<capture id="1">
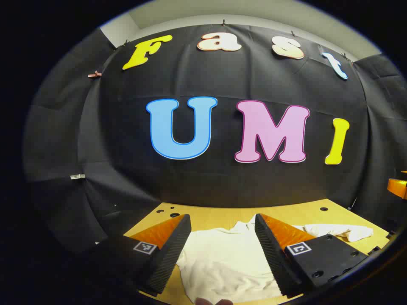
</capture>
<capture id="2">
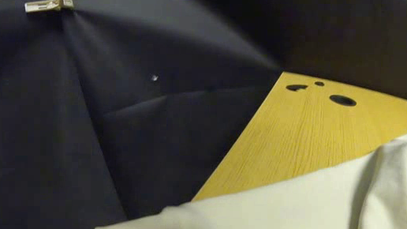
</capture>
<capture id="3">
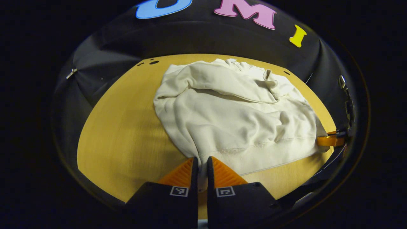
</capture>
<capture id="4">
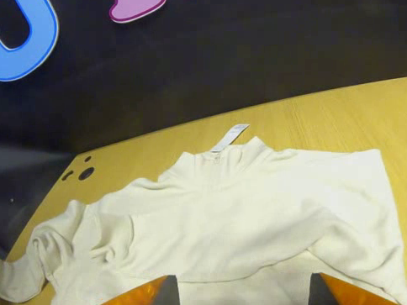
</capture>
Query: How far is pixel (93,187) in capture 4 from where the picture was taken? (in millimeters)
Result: ~622 millimeters.
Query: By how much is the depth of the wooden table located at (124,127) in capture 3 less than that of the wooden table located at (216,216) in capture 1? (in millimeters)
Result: 436 millimeters.
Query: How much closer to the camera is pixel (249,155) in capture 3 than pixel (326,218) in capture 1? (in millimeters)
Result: 253 millimeters.
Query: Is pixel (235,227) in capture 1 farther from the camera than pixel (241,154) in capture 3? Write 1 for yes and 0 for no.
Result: 1
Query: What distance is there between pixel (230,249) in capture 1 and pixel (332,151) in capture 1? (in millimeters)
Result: ~763 millimeters.
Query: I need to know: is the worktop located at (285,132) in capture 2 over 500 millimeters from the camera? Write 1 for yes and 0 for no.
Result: 0
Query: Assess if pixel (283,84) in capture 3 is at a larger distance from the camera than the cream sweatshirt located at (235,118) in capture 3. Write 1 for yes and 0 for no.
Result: 1
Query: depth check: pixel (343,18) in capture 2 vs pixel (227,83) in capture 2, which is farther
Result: Pixel (227,83) in capture 2.
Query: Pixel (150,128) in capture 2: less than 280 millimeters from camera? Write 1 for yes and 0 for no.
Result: 0
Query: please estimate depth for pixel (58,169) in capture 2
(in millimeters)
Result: ~443 millimeters.
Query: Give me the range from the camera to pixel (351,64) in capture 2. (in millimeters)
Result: ~502 millimeters.
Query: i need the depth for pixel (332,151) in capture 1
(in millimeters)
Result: ~500 millimeters.
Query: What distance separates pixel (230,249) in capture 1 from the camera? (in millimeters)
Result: ~351 millimeters.
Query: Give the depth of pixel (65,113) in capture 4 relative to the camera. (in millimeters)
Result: ~652 millimeters.
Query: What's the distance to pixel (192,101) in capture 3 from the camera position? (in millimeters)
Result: ~205 millimeters.
